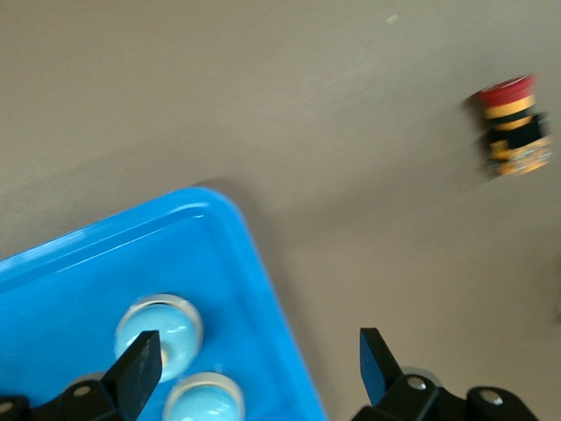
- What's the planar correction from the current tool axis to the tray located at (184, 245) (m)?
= left: 0.066, up: 0.021
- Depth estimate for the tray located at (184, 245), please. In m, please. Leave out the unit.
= 0.270
